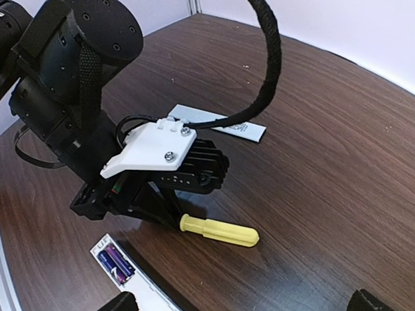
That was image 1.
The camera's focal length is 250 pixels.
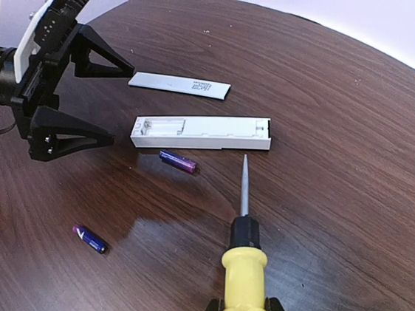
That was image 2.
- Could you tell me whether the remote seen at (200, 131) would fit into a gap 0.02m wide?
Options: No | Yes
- No
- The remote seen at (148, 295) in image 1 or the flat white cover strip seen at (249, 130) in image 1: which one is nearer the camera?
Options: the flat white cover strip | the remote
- the remote
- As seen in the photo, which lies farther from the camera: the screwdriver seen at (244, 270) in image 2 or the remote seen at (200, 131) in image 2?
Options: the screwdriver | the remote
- the remote
